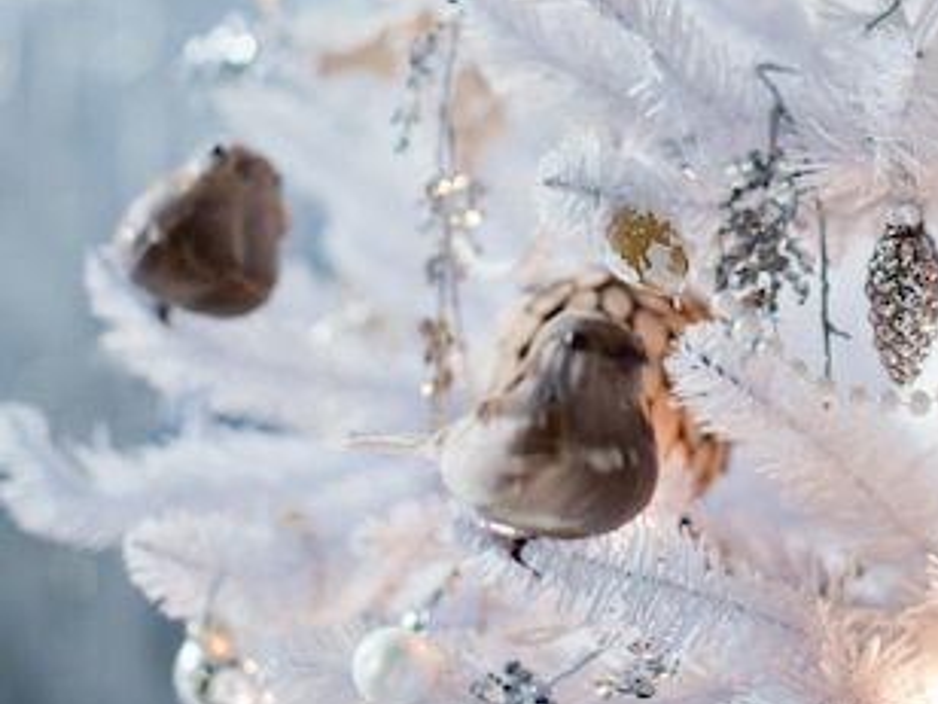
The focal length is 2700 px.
object width the feathered bird ornament located at (561, 437) (centimetres):
5
sensor-to-feathered bird ornament located at (561, 437) distance (centimetres):
72
